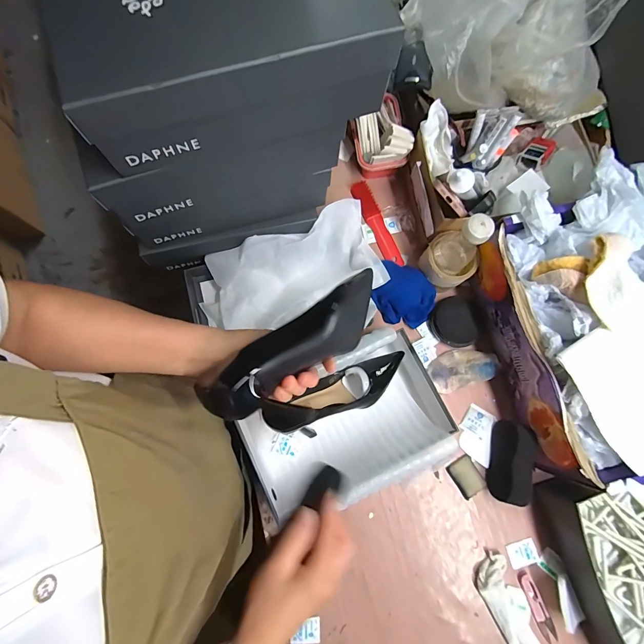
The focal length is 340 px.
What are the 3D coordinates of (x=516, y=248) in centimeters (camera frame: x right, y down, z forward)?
(29.3, -11.0, 51.5)

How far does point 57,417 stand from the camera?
0.221 meters

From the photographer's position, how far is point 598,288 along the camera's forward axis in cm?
45.2

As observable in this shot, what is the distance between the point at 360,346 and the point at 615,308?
1.113ft

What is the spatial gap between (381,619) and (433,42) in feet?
3.000

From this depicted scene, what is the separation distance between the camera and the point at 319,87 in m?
0.339

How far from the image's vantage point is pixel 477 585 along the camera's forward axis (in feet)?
1.764

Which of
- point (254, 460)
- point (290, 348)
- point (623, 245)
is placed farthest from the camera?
point (254, 460)

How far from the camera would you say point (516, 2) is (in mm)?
498

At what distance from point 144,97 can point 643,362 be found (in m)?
0.655

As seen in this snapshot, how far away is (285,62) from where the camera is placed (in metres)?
0.302

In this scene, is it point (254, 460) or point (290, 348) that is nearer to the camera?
point (290, 348)

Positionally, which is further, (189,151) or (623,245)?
(623,245)

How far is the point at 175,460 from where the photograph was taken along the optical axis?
322 mm

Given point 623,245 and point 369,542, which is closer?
point 623,245

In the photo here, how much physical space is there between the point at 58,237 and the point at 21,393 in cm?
142.1

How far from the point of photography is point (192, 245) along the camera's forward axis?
56.6 centimetres

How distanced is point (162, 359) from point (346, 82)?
1.118ft

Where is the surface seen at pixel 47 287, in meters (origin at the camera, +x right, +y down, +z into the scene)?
(-0.273, -0.034, 0.341)

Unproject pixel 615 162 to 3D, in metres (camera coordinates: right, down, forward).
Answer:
(0.433, -0.235, 0.505)

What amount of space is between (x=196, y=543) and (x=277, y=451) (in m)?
0.258

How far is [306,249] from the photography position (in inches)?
23.10

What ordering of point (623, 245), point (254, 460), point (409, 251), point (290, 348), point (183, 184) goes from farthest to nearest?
point (409, 251) → point (254, 460) → point (623, 245) → point (183, 184) → point (290, 348)
